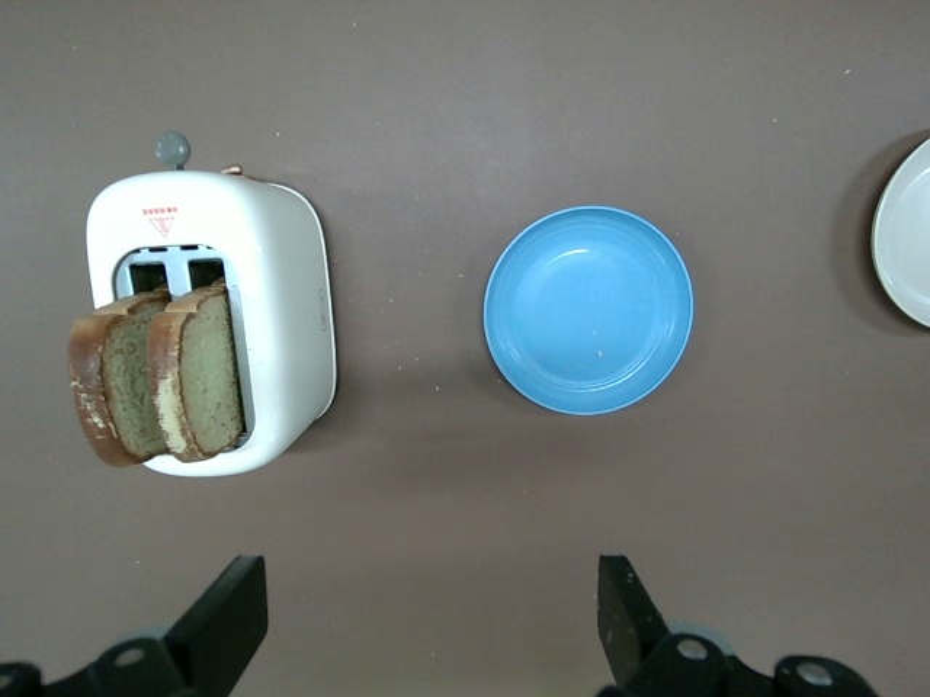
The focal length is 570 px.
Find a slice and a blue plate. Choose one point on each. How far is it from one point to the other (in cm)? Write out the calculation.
Slice: at (108, 344), depth ≈ 33.4 cm
Blue plate: at (589, 301), depth ≈ 54.6 cm
Difference in the image plane ≈ 33.5 cm
Depth difference = 54.6 − 33.4 = 21.2 cm
Straight-line distance = √(difference in the image plane² + depth difference²) = √(33.5² + 21.2²) = 39.6 cm
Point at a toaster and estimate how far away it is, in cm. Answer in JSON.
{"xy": [179, 228], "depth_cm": 38.1}
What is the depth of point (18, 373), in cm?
56.5
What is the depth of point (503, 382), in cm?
56.8
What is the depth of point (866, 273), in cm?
54.8
